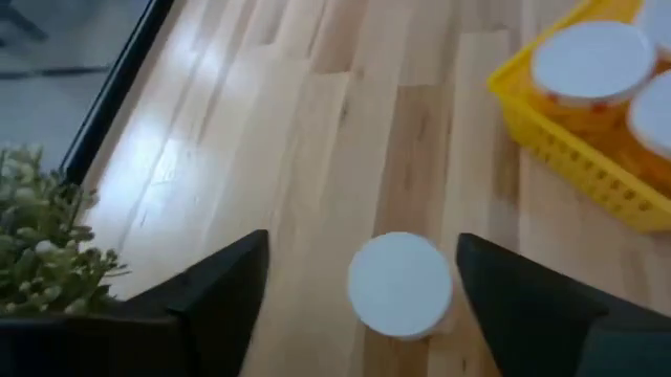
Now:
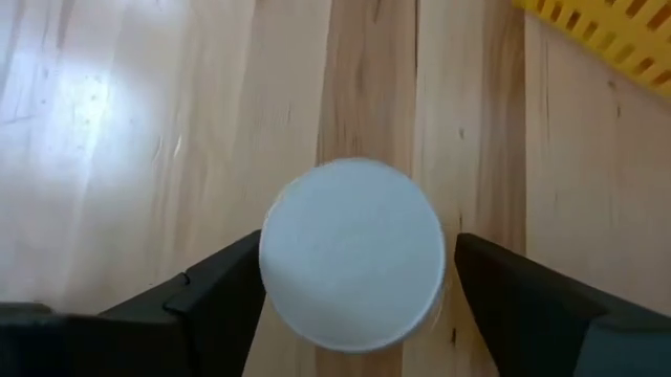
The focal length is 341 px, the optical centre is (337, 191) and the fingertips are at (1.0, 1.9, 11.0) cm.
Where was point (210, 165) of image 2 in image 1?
[298, 225]
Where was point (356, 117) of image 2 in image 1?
[403, 205]
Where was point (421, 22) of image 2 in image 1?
[451, 146]
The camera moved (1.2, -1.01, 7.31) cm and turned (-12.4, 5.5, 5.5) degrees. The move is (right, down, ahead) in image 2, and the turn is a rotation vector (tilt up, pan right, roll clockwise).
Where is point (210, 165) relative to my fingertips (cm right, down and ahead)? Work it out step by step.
In image 1: (298, 225)
Lens distortion: small
With the camera's turn undone = (298, 225) rotated by (12.4, -5.5, -5.5) degrees = (264, 156)
Shift in x = 264 - 210 = 54 px
Pixels from centre = 264 - 337 = -73 px
Depth = (focal length * move right - pixels from centre * move ahead) / shift = (341 * 1.2 - (-73) * 7.31) / 54 = (409.2 - (-533.63)) / 54 = 942.83 / 54 = 17.5 cm
Right of the camera = (x - centre x) * depth / focal length = (210 - 337) * 17.5 / 341 = -6.5 cm
Down from the camera = (y - centre y) * depth / focal length = (165 - 191) * 17.5 / 341 = -1.3 cm
Offset = (right, down, depth) - fingertips = (-6.5, -1.3, 17.5) - (1.0, 1.9, 11.0) = (-7.5, -3.2, 6.5) cm
Between the fingers? no
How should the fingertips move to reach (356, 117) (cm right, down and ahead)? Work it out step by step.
In image 1: (403, 205)
Lens distortion: small
With the camera's turn undone = (403, 205) rotated by (12.4, -5.5, -5.5) degrees = (368, 126)
Shift in x = 368 - 356 = 12 px
Pixels from centre = 368 - 337 = 31 px
Depth = (focal length * move right - pixels from centre * move ahead) / shift = (341 * 1.2 - 31 * 7.31) / 12 = (409.2 - 226.61) / 12 = 182.59 / 12 = 15.2 cm
Right of the camera = (x - centre x) * depth / focal length = (356 - 337) * 15.2 / 341 = 0.8 cm
Down from the camera = (y - centre y) * depth / focal length = (117 - 191) * 15.2 / 341 = -3.3 cm
Offset = (right, down, depth) - fingertips = (0.8, -3.3, 15.2) - (1.0, 1.9, 11.0) = (-0.2, -5.2, 4.2) cm
Between the fingers? no
